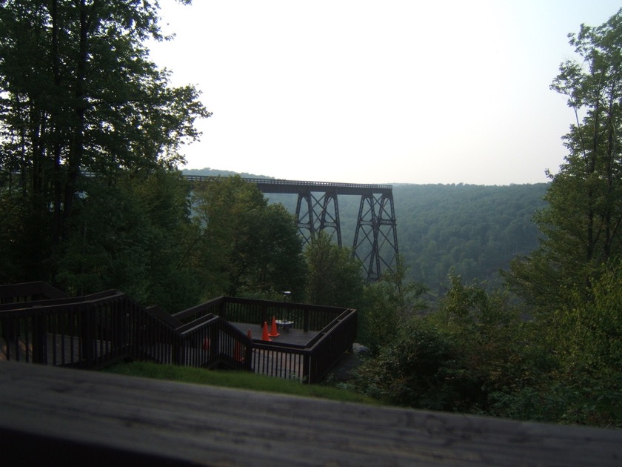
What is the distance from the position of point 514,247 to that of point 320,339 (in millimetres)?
62436

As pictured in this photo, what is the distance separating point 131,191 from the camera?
15.6 metres

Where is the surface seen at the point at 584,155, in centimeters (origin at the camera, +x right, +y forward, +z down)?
(1248, 2338, -356)

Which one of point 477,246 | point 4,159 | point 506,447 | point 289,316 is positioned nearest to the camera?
point 506,447

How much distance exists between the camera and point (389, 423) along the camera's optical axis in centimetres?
86

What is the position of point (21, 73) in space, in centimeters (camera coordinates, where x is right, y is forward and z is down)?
(-640, 1132, -353)

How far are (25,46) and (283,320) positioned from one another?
970 cm

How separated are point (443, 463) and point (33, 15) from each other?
14.9 meters

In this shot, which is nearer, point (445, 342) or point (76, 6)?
point (445, 342)

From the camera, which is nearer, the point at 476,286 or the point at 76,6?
the point at 76,6

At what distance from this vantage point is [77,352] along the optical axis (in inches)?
257

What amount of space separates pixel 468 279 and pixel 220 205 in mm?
47181

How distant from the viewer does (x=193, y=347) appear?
27.1ft

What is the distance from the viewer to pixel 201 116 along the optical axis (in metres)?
14.0

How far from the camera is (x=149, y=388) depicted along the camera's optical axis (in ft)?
3.16

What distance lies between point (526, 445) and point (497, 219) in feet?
256

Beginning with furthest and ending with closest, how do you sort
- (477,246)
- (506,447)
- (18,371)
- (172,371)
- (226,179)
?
(477,246) > (226,179) > (172,371) > (18,371) > (506,447)

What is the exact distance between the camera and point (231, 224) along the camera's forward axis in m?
25.5

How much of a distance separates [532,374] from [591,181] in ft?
51.6

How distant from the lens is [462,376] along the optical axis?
904 cm

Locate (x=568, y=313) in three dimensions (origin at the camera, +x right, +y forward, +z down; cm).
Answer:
(541, 1078, 167)

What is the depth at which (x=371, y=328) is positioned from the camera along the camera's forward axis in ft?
63.4
